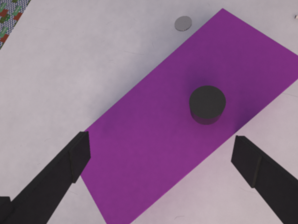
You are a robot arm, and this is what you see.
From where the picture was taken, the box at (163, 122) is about 148mm away.
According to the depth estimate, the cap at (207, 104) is 120mm from the camera.
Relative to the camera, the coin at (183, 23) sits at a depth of 231mm.
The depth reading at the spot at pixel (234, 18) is 156mm.
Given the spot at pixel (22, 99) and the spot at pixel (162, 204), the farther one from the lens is the spot at pixel (22, 99).
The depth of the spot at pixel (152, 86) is 160mm.
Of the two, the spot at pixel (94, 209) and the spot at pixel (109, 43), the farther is the spot at pixel (109, 43).
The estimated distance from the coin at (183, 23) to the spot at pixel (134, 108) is 149mm.
